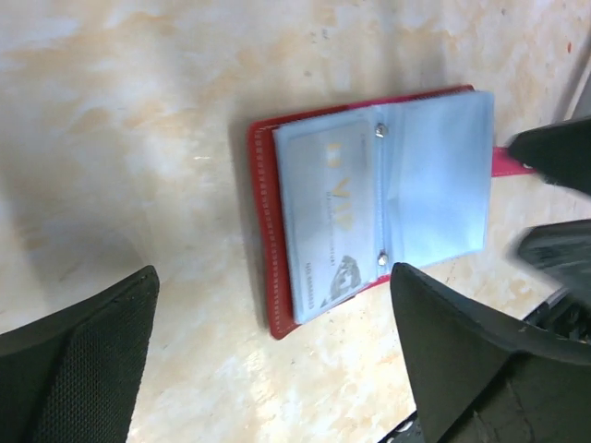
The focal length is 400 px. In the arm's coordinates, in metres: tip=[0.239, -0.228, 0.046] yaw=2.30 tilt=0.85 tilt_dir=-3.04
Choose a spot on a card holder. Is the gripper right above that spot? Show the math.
Card holder: pixel (386, 163)
Going straight down, the gripper lands at: (233, 251)
Error right in the image ≈ 0.082 m
Error up in the image ≈ 0.036 m
Image right, in the arm's axes = (cos(yaw), sin(yaw)) = (cos(2.30), sin(2.30)) = (-0.666, 0.746)
Image up, in the arm's axes = (-sin(yaw), cos(yaw)) = (-0.746, -0.666)
Move = error right · image right + error up · image up = 0.082 · (-0.666, 0.746) + 0.036 · (-0.746, -0.666) = (-0.081, 0.037) m
Target = tip + move = (0.239, -0.228) + (-0.081, 0.037) = (0.158, -0.191) m
Length of the move = √((-0.081)² + 0.037²) = 0.089 m
Lined up (within 0.02 m)? 0.089 ≥ 0.02, so no
